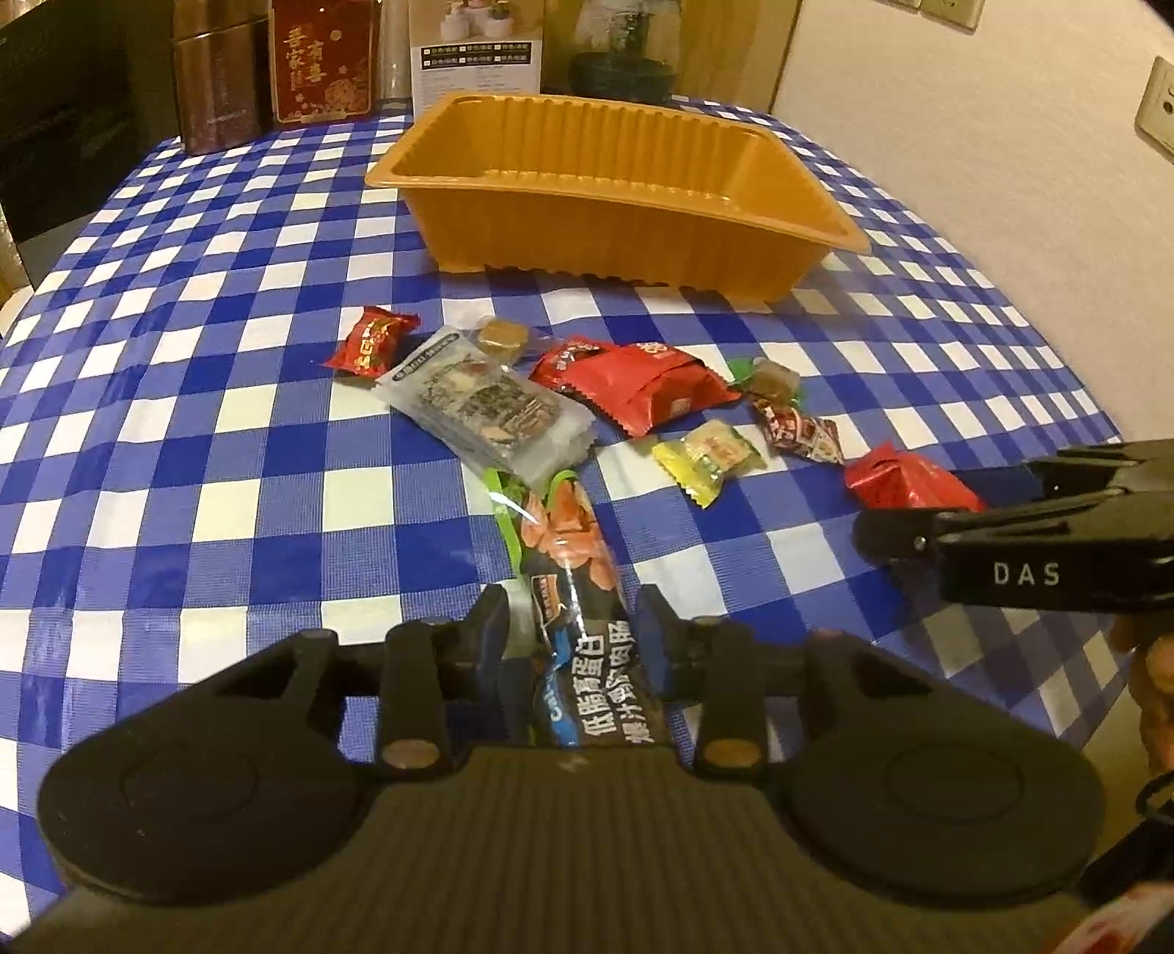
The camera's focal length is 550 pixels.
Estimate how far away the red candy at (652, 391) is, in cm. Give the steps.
Actual size ≈ 3.6 cm
Edges: (634, 344), (664, 421)
Size in pixels = √((664 - 634)² + (421 - 344)²) = 83 px
Distance from the camera = focal length · actual size / size in pixels = 550 · 3.6 / 83 = 23.9 cm
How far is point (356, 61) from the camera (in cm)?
41.7
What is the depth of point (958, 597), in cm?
13.1
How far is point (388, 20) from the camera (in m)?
0.457
